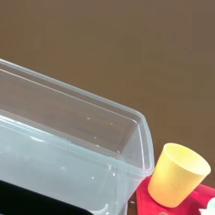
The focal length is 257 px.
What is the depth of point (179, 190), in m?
0.386
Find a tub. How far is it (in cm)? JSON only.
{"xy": [13, 134], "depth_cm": 28.5}
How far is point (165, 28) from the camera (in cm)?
51.8
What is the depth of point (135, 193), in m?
0.411
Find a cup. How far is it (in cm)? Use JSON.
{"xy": [178, 173], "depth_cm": 36.9}
